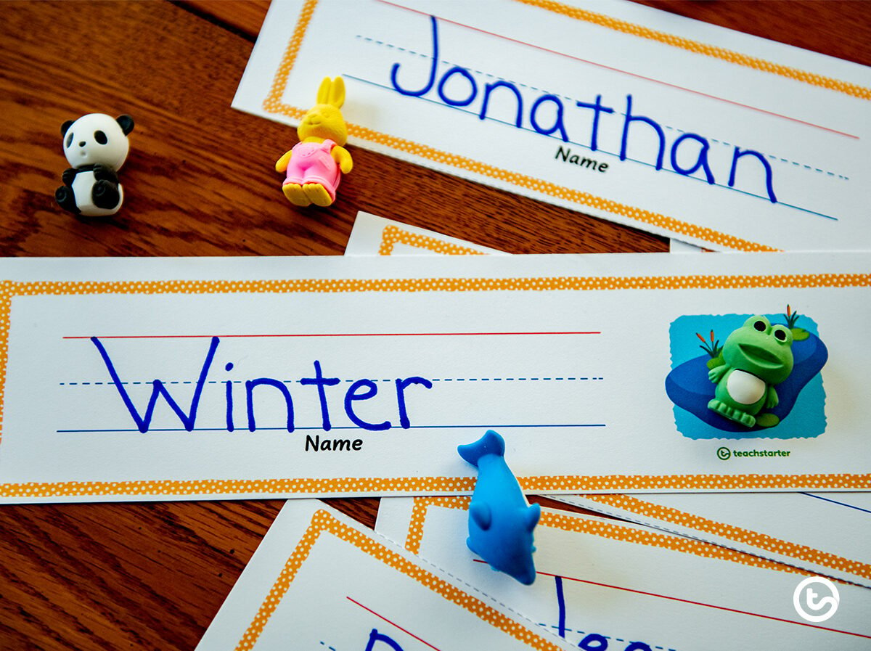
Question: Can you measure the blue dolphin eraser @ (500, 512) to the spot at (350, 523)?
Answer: My estimate is 0.047 metres.

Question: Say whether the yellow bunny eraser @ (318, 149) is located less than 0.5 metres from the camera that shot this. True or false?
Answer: true

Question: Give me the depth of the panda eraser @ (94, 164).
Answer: It's about 0.313 metres away.

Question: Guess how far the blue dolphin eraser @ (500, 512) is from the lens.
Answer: The blue dolphin eraser @ (500, 512) sits about 0.282 metres away.

